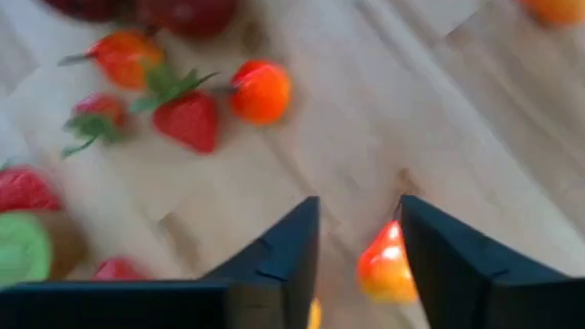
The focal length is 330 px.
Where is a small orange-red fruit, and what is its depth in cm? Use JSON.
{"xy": [387, 263], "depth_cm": 14.5}
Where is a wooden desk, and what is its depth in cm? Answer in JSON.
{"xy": [338, 120], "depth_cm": 17.0}
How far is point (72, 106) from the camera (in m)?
0.201
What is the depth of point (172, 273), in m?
0.190
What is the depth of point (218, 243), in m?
0.184
